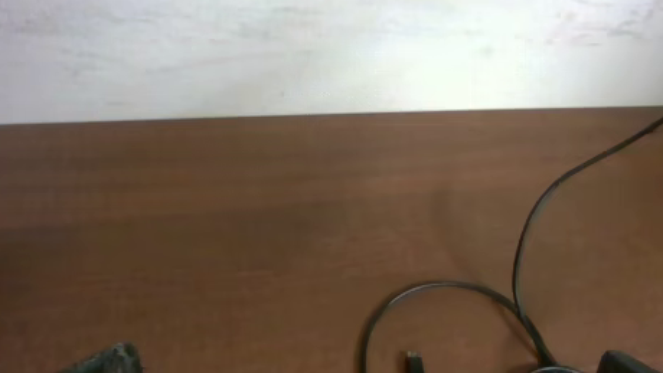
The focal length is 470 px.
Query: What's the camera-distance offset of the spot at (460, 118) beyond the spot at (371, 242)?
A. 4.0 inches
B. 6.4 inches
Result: B
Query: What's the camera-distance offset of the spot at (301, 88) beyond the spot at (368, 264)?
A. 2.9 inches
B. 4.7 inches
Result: B
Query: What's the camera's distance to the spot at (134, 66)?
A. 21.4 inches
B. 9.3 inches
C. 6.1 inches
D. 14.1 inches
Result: A
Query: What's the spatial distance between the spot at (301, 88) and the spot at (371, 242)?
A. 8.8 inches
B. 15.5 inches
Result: A
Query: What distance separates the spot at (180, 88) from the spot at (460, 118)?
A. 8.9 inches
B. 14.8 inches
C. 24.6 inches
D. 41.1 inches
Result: B
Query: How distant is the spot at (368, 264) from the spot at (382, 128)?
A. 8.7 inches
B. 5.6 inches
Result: A
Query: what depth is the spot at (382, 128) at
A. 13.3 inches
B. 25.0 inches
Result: B
